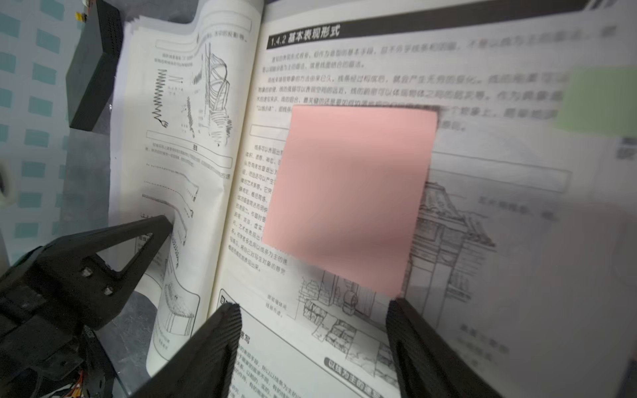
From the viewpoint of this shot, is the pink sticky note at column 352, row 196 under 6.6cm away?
No.

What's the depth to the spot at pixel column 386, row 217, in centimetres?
10.4cm.

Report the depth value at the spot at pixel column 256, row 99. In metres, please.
0.151m.

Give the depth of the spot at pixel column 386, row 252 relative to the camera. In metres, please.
0.104m.

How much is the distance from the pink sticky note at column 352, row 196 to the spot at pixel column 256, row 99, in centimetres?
9.2cm.

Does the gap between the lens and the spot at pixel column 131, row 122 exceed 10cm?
Yes.

